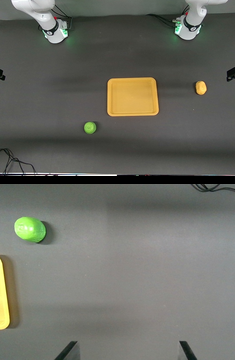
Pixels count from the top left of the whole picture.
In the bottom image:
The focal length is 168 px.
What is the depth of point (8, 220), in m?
0.547
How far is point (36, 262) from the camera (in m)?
0.567
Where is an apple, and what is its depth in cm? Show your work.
Pixel: (29, 229)
Edges: (26, 240), (33, 217)
Span in pixels = √((33 − 26)² + (240 − 217)²) = 24 px
Real span ≈ 7.0 cm
Distance from the camera = focal length × real span / span in pixels = 168 × 7.0 / 24 = 49.0 cm
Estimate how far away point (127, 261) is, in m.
0.562
